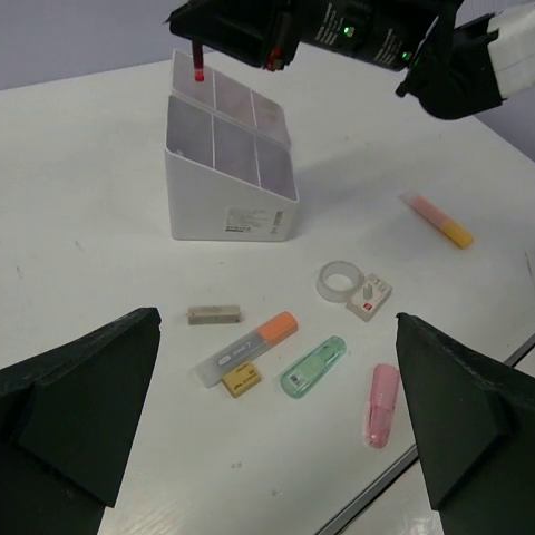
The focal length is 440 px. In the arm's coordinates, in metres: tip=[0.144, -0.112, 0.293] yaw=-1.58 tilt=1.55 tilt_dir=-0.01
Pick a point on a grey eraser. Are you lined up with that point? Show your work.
Grey eraser: pixel (215, 313)
Where the gripper would land if lowered straight down: (219, 496)
Error right in the picture: about -0.024 m
Error up in the picture: about 0.167 m
Picture right, in the arm's axes = (cos(yaw), sin(yaw)) = (cos(-1.58), sin(-1.58)) = (-0.009, -1.000)
Picture up, in the arm's axes = (-sin(yaw), cos(yaw)) = (1.000, -0.009)
Move = error right * picture right + error up * picture up = -0.024 * (-0.009, -1.000) + 0.167 * (1.000, -0.009) = (0.167, 0.022) m
New position = tip + move = (0.144, -0.112) + (0.167, 0.022) = (0.311, -0.090) m
Length of the move = sqrt(0.167^2 + 0.022^2) = 0.168 m
Lined up (within 0.02 m)? 0.168 >= 0.02, so no
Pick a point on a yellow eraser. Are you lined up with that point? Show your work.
Yellow eraser: pixel (241, 381)
Where the gripper would land if lowered straight down: (219, 496)
Error right in the picture: about 0.009 m
Error up in the picture: about 0.098 m
Picture right, in the arm's axes = (cos(yaw), sin(yaw)) = (cos(-1.58), sin(-1.58)) = (-0.009, -1.000)
Picture up, in the arm's axes = (-sin(yaw), cos(yaw)) = (1.000, -0.009)
Move = error right * picture right + error up * picture up = 0.009 * (-0.009, -1.000) + 0.098 * (1.000, -0.009) = (0.098, -0.010) m
New position = tip + move = (0.144, -0.112) + (0.098, -0.010) = (0.242, -0.122) m
Length of the move = sqrt(0.098^2 + (-0.010)^2) = 0.099 m
Lined up (within 0.02 m)? 0.099 >= 0.02, so no
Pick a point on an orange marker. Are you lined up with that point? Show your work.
Orange marker: pixel (246, 348)
Where the gripper would land if lowered straight down: (219, 496)
Error right in the picture: about 0.012 m
Error up in the picture: about 0.134 m
Picture right, in the arm's axes = (cos(yaw), sin(yaw)) = (cos(-1.58), sin(-1.58)) = (-0.009, -1.000)
Picture up, in the arm's axes = (-sin(yaw), cos(yaw)) = (1.000, -0.009)
Move = error right * picture right + error up * picture up = 0.012 * (-0.009, -1.000) + 0.134 * (1.000, -0.009) = (0.134, -0.013) m
New position = tip + move = (0.144, -0.112) + (0.134, -0.013) = (0.278, -0.125) m
Length of the move = sqrt(0.134^2 + (-0.013)^2) = 0.135 m
Lined up (within 0.02 m)? 0.135 >= 0.02, so no
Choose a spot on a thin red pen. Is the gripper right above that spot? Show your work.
Thin red pen: pixel (195, 61)
Where the gripper would land if lowered straight down: (219, 496)
Error right in the picture: about -0.072 m
Error up in the picture: about 0.315 m
Picture right, in the arm's axes = (cos(yaw), sin(yaw)) = (cos(-1.58), sin(-1.58)) = (-0.009, -1.000)
Picture up, in the arm's axes = (-sin(yaw), cos(yaw)) = (1.000, -0.009)
Move = error right * picture right + error up * picture up = -0.072 * (-0.009, -1.000) + 0.315 * (1.000, -0.009) = (0.316, 0.069) m
New position = tip + move = (0.144, -0.112) + (0.316, 0.069) = (0.460, -0.043) m
Length of the move = sqrt(0.316^2 + 0.069^2) = 0.323 m
Lined up (within 0.02 m)? 0.323 >= 0.02, so no
